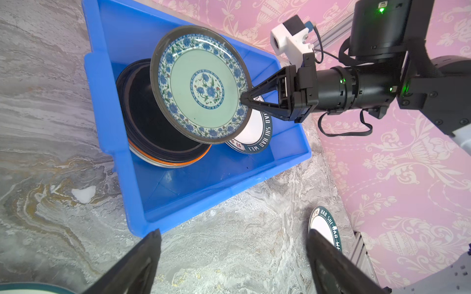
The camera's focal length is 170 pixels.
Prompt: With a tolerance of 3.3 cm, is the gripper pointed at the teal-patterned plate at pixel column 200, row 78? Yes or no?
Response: no

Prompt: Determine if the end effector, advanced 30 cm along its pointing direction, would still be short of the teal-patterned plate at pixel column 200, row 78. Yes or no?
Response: no

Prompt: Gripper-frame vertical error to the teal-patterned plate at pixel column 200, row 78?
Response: up 6.1 cm

